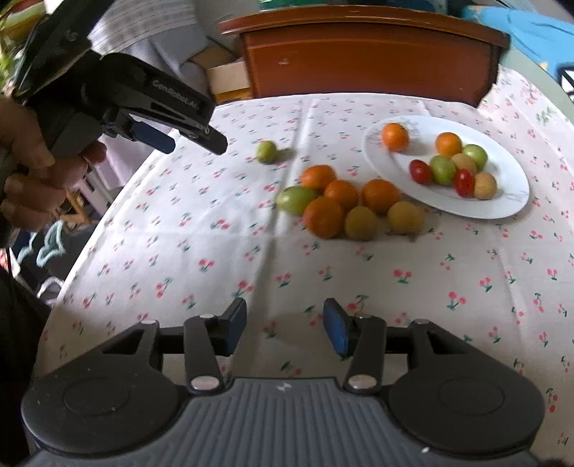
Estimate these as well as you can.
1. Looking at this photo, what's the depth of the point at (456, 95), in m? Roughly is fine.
0.35 m
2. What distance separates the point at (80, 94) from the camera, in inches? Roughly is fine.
4 in
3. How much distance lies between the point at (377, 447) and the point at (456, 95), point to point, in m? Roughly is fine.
0.52 m
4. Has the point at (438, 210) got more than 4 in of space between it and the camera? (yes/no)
yes
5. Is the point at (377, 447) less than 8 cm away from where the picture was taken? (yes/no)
yes
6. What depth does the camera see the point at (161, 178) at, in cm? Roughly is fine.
32 cm
